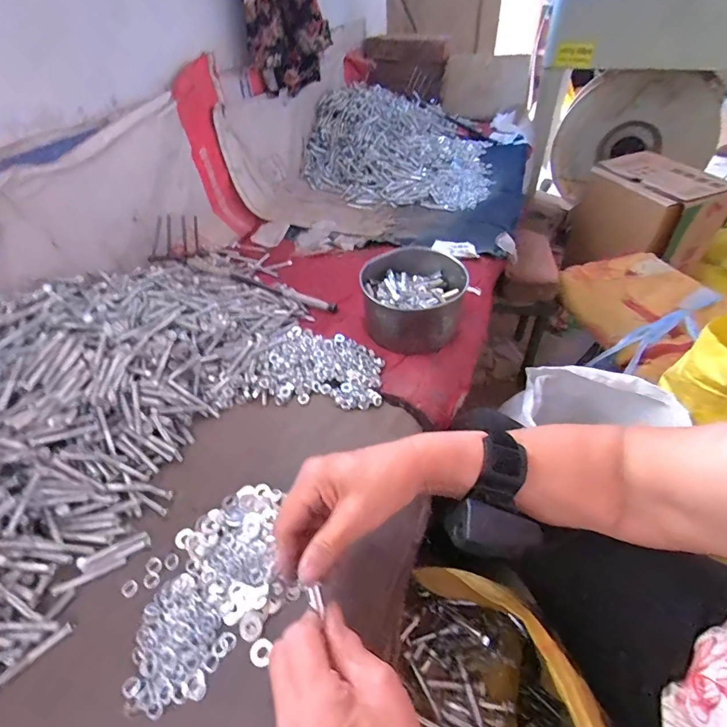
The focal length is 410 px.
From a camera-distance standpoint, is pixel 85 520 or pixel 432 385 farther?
pixel 432 385

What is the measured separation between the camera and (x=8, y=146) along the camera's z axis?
468 millimetres

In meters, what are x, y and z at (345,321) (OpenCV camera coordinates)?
(-0.027, -0.063, 0.600)

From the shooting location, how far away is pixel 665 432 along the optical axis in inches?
12.71

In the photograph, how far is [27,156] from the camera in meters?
0.49

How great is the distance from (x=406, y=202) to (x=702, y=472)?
757mm

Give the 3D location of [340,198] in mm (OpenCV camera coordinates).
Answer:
(-54, -380, 932)

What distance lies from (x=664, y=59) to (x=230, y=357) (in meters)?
1.48

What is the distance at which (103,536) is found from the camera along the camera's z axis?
373mm

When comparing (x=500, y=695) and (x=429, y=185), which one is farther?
(x=429, y=185)

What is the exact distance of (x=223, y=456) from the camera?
0.44 meters

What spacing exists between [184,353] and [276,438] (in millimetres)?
155

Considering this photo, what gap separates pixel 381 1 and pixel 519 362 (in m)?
1.21

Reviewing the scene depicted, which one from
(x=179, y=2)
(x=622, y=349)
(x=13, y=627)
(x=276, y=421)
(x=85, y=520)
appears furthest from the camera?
(x=622, y=349)

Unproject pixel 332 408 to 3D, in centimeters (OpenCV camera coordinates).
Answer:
(-3.6, 5.1, 47.0)

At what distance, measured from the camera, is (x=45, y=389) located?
1.338 ft

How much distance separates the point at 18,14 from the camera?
459 millimetres

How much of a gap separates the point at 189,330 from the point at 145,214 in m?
0.26

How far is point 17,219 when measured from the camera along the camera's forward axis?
1.604 feet

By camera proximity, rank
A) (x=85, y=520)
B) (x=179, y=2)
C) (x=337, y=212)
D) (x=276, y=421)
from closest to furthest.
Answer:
(x=85, y=520) → (x=276, y=421) → (x=179, y=2) → (x=337, y=212)

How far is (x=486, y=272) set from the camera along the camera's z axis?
67.9 centimetres

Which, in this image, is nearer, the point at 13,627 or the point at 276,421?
the point at 13,627

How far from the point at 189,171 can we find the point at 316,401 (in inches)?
20.05
